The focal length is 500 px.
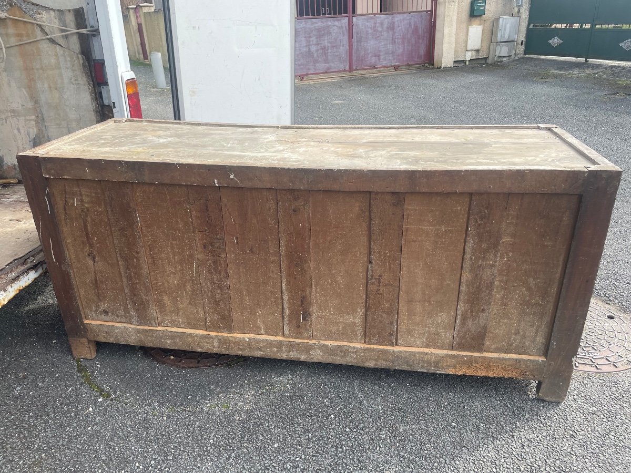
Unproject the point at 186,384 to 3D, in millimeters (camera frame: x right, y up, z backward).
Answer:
(-709, -816, -2732)

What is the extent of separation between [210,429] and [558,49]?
1474 centimetres

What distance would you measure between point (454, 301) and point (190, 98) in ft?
9.37

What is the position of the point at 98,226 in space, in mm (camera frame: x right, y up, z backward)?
(-1136, 54, -2590)

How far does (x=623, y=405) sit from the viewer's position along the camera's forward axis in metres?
2.56

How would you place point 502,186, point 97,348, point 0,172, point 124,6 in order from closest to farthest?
point 502,186, point 97,348, point 0,172, point 124,6

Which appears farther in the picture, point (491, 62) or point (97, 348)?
point (491, 62)

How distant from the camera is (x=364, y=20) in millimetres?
13328

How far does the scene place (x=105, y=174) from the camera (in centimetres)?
244

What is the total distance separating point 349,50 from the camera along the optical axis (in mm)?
13398

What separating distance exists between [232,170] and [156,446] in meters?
1.35

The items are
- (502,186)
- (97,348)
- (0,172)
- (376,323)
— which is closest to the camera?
(502,186)

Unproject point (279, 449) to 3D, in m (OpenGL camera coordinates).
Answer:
(-0.17, -0.99, -2.32)

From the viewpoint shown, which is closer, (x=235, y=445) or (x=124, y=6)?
(x=235, y=445)

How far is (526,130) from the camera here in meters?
3.00

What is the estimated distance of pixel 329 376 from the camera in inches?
110

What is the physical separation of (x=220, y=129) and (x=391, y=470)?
86.1 inches

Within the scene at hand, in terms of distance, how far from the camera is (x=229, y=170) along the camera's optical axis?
7.66 ft

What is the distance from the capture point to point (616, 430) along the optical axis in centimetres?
240

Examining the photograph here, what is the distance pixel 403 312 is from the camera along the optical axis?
253cm

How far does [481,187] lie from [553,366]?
103 centimetres

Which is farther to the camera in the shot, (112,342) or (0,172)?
(0,172)

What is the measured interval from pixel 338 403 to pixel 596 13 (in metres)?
14.0
